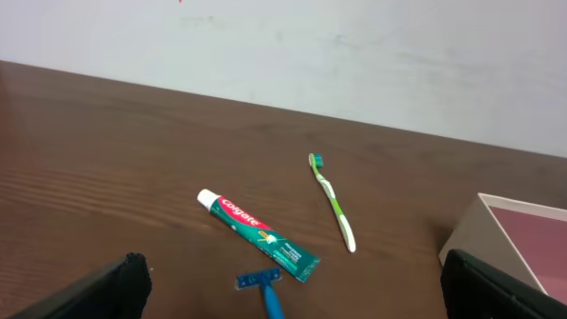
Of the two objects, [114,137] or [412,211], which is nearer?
[412,211]

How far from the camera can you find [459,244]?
300 millimetres

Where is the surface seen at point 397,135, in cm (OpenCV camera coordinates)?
(22.3, -4.6, 59.9)

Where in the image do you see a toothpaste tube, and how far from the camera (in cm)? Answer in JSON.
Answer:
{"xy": [256, 235], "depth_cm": 30.7}

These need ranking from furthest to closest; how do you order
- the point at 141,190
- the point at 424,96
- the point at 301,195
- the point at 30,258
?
1. the point at 424,96
2. the point at 301,195
3. the point at 141,190
4. the point at 30,258

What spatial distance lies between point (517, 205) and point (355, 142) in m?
0.278

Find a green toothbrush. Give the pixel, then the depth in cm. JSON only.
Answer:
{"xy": [333, 201], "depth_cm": 37.9}

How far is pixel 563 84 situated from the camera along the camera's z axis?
0.553 meters

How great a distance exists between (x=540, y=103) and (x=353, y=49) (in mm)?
380

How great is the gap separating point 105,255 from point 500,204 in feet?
1.227

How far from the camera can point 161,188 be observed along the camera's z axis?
0.366 meters

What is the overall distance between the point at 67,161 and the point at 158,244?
18.4cm

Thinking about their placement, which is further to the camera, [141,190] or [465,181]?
[465,181]

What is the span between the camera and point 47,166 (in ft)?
1.205

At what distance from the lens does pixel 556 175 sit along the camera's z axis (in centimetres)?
56.1

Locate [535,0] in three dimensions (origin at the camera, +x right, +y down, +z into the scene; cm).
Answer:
(40.5, -25.6, 48.4)

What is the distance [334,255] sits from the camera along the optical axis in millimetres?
321

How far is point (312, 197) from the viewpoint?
0.396 meters

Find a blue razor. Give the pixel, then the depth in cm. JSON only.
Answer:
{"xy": [268, 296], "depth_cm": 25.1}

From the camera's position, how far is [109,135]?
1.451 ft
